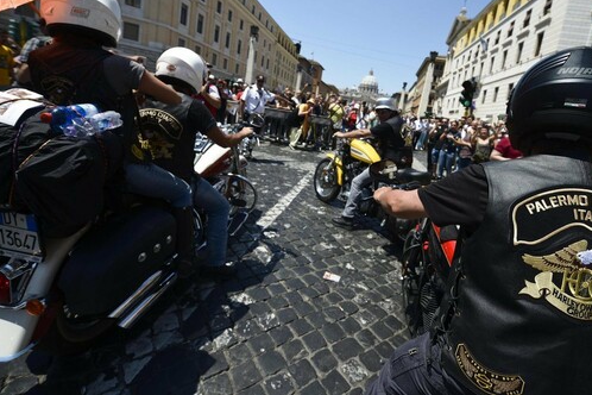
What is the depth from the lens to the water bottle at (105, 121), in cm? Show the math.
Opposite edges: (91, 123), (121, 116)
Real span parallel to the image plane ~ 15.2 cm
Span in the image = sqrt((121 - 91)**2 + (123 - 116)**2) = 31 px
Focal length ~ 320 px
Depth = focal length * real span / span in the image = 320 * 15.2 / 31 = 156.9 cm
